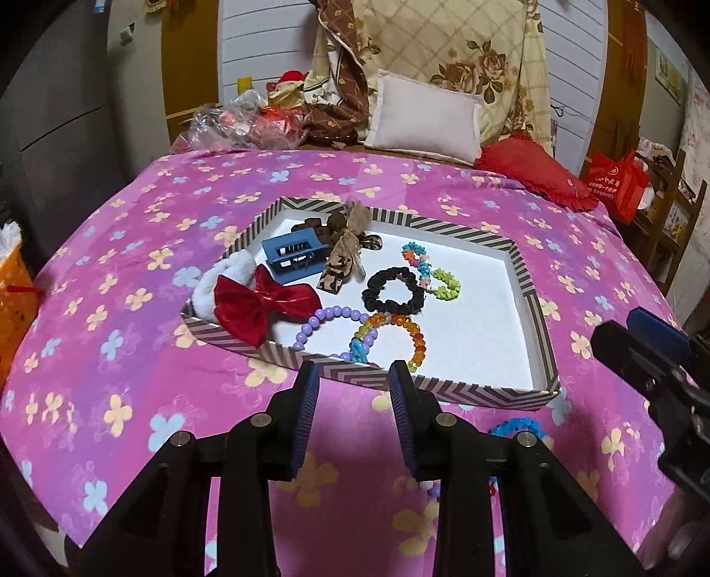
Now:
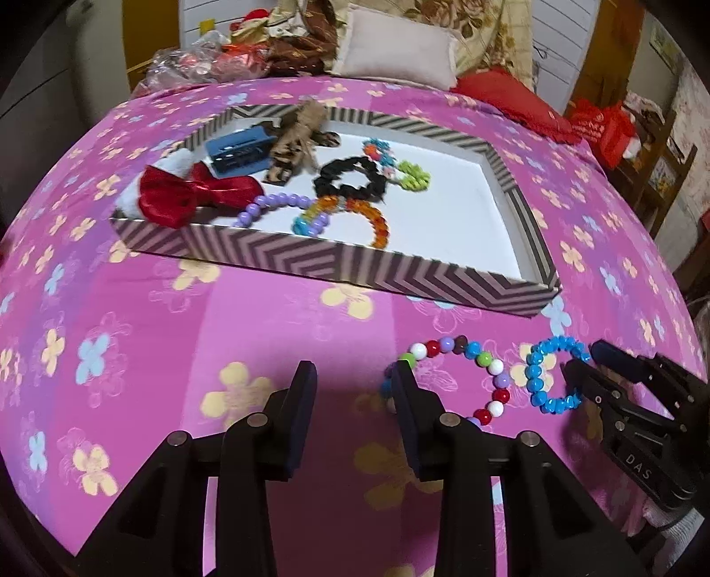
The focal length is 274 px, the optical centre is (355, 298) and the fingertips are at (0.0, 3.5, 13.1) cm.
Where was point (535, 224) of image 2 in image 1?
[546, 329]
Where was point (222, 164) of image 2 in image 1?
[278, 265]
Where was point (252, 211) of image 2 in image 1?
[312, 322]
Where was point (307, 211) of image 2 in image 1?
[360, 327]
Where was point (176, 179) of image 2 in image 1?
[247, 292]
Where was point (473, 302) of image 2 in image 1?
[489, 404]
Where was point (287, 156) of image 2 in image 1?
[340, 267]
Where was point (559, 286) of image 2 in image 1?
[558, 389]
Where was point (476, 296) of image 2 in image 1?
[491, 401]
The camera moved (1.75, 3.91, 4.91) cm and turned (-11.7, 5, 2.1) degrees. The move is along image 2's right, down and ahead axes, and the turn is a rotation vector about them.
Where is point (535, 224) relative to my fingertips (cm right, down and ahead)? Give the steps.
Match in image 1: (546, 329)
Lens distortion: too large to triangulate
Depth by eye ≈ 17.8 cm
Right of the camera ≈ 14.3 cm
Down from the camera ≈ -5.9 cm
From the fingertips = (right, down, depth) - fingertips = (14.3, -5.9, 17.8) - (0.0, 3.5, 13.1) = (14.3, -9.4, 4.7) cm
If I closed now, would that point be between the fingertips? no
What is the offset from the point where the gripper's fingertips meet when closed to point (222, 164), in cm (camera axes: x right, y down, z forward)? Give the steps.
Match in image 1: (278, 265)
Lens distortion: too large to triangulate
Depth by eye ≈ 21.0 cm
Right of the camera ≈ -12.4 cm
Down from the camera ≈ -12.5 cm
From the fingertips = (right, down, depth) - fingertips = (-12.4, -12.5, 21.0) - (0.0, 3.5, 13.1) = (-12.4, -16.0, 7.9) cm
If I closed now, would that point be between the fingertips? no
